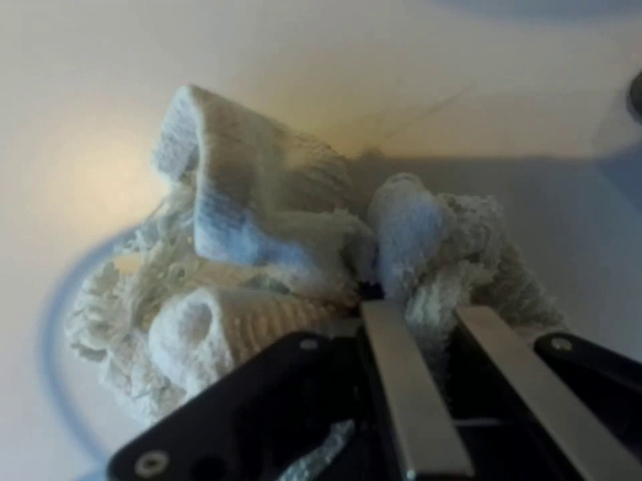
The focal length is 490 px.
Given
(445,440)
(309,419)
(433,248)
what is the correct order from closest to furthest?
(445,440), (309,419), (433,248)

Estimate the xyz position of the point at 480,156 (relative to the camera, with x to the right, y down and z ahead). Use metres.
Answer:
(0.059, -0.031, 0.183)

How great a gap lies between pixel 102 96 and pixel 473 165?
0.446 feet

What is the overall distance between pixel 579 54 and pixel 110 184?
17.6 centimetres

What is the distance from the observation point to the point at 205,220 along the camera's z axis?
0.423 feet

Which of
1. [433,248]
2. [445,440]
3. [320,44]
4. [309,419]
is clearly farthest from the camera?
[320,44]

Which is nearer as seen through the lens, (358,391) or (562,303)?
(358,391)

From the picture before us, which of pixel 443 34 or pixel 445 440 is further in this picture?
pixel 443 34

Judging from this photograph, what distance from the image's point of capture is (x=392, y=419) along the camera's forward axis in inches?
3.19

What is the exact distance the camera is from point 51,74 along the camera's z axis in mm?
171

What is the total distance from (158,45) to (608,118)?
0.17m

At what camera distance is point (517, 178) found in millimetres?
184

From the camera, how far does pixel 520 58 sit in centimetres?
17.9

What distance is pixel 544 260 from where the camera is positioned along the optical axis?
0.618ft

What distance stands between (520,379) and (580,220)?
11.7 cm

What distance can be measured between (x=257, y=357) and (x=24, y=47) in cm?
14.4

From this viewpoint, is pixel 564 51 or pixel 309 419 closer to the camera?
pixel 309 419

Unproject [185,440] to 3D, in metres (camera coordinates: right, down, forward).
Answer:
(-0.022, 0.033, 0.080)

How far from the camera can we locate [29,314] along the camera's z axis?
18.2cm

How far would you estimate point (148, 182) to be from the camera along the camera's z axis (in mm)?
178

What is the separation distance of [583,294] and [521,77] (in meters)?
0.09

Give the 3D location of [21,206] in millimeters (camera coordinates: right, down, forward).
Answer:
(-109, -12, 176)

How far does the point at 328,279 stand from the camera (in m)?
0.14
